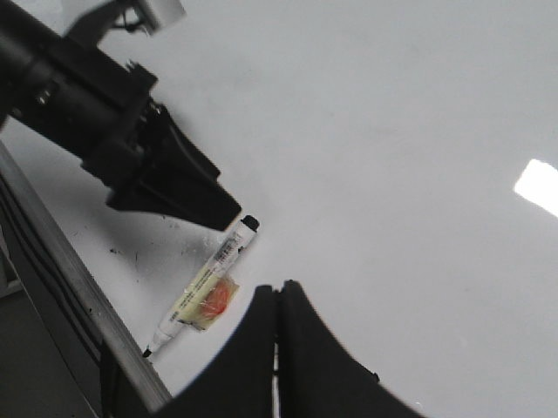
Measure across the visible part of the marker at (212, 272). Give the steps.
True size ≈ 13.6 cm
Edges: (150, 354), (254, 219)
Apparent size = √((254 − 150)² + (354 − 219)²) = 170 px
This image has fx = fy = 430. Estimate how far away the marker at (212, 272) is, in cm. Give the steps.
Distance = focal length × true size ÷ apparent size = 430 × 13.6 ÷ 170 = 34.4 cm
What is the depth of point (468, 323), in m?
0.278
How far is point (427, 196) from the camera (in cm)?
31.1
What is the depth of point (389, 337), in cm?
29.1
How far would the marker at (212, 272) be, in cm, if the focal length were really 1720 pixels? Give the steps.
Distance = focal length × true size ÷ apparent size = 1720 × 13.6 ÷ 170 = 137.6 cm
